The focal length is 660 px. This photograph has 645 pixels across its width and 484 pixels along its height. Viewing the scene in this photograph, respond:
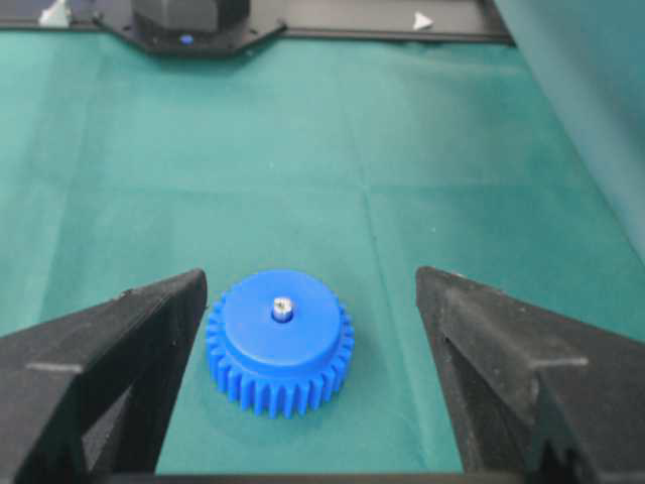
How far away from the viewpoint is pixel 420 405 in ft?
1.29

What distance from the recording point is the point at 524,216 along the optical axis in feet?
1.68

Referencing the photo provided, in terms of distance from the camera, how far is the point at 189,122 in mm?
562

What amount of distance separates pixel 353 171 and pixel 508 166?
0.13 m

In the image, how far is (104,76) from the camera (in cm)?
60.3

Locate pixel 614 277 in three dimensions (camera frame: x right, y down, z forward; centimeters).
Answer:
(21.2, 1.9, 47.0)

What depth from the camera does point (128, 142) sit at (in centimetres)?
53.8

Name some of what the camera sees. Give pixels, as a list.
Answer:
- gear (287,348)

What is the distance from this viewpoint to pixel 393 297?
0.45 m

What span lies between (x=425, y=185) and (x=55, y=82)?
34.6cm

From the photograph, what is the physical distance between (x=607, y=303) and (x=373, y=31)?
375 millimetres

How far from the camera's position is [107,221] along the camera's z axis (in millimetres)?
475

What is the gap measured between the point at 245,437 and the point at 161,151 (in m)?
0.26

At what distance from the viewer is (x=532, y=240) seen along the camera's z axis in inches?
19.41

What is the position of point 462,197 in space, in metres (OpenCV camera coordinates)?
(0.114, -0.043, 0.521)
